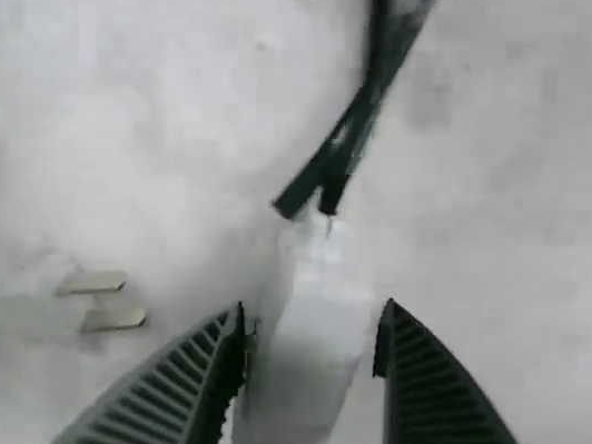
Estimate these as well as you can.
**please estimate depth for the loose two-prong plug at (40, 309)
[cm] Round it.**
12 cm

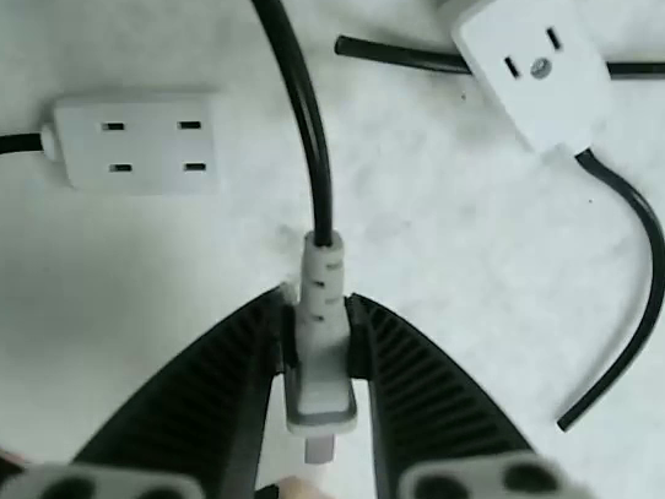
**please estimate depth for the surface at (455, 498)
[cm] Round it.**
8 cm

